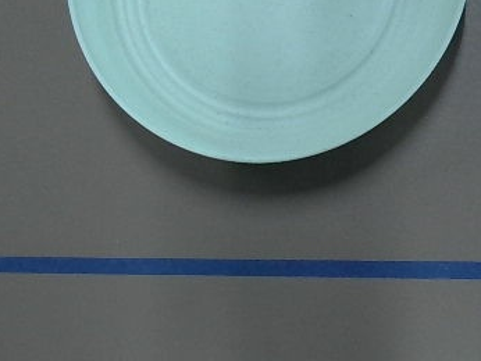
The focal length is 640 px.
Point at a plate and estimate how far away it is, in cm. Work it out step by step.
Location: (259, 34)
Opposite edges: (77, 34), (452, 34)
Size in pixels = 452 - 77 = 375 px
Physical size ~ 21.1 cm
Distance from the camera = focal length * physical size / size in pixels = 640 * 21.1 / 375 = 36.0 cm
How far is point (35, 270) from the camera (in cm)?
39.7
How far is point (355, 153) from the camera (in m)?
0.378
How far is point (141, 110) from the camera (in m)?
0.363
